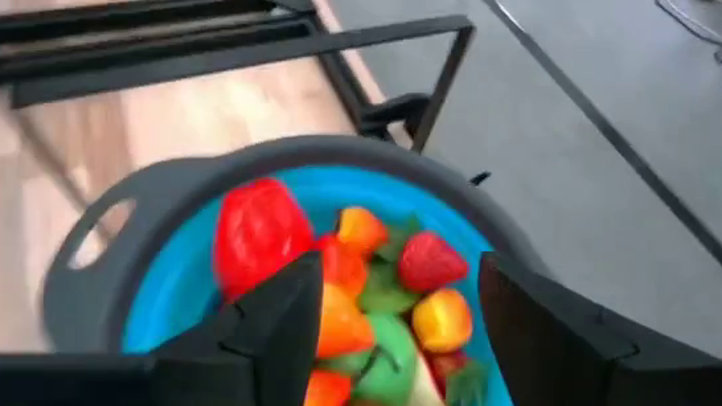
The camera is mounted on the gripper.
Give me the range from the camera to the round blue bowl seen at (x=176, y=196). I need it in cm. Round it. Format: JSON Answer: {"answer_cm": 20}
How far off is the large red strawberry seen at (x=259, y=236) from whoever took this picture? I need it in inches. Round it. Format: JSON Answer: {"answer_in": 8}
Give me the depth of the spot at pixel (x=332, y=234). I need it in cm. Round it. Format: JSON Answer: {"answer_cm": 22}
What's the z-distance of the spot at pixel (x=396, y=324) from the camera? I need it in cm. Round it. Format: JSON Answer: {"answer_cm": 21}
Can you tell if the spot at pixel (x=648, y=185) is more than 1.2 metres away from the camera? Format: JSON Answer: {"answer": true}
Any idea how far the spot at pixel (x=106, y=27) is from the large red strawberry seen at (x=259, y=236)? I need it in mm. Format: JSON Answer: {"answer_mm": 336}
